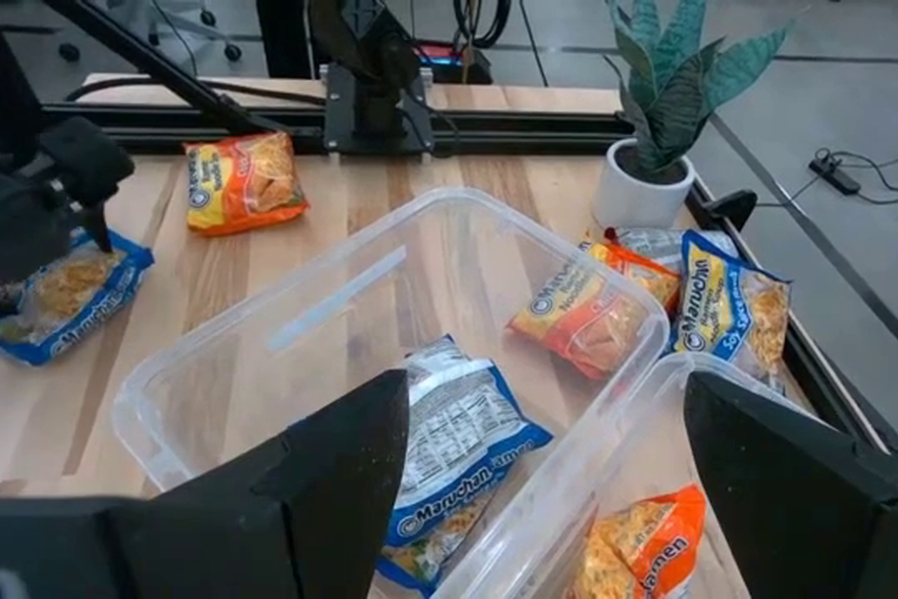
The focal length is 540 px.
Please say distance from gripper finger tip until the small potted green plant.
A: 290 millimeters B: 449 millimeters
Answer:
B
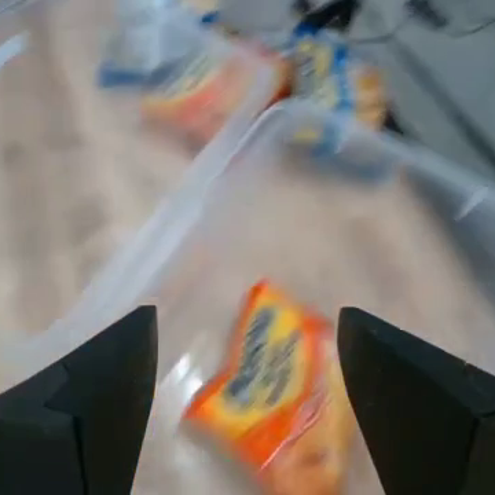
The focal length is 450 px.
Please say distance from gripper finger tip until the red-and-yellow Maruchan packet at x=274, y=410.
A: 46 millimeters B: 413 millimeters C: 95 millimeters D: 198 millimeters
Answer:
D
